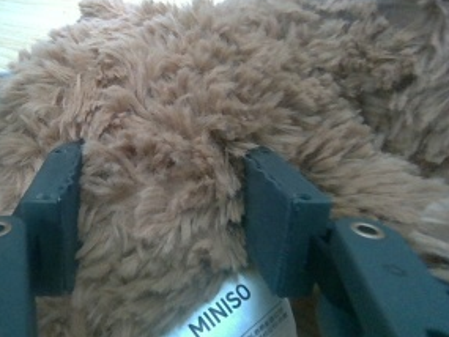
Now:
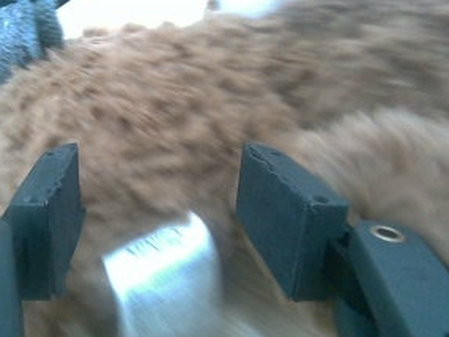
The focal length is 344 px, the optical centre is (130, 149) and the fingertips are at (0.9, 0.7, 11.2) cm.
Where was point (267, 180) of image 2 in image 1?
[255, 178]
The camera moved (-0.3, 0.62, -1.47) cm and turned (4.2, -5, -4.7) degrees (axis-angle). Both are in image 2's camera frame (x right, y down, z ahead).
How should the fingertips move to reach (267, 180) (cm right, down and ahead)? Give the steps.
Match in image 1: (255, 178)
Lens distortion: small
Corrected for the turn = (255, 178) rotated by (-4.2, 5, 4.7) degrees = (288, 217)
Parallax in y = 217 − 180 = 37 px
Pixels from centre = 217 − 149 = 68 px
Depth = (focal length × move down − pixels from centre × move ahead) / parallax = (344 × 0.62 − 68 × (-1.47)) / 37 = (213.28 − (-99.96)) / 37 = 313.24 / 37 = 8.5 cm
Right of the camera = (x − centre x) × depth / focal length = (267 − 130) × 8.5 / 344 = 3.4 cm
Down from the camera = (y − centre y) × depth / focal length = (180 − 149) × 8.5 / 344 = 0.8 cm
From the fingertips = (right, down, depth) − fingertips = (3.4, 0.8, 8.5) − (0.9, 0.7, 11.2) = (2.5, 0.1, -2.7) cm
If I closed now, would that point be between the fingertips? maybe
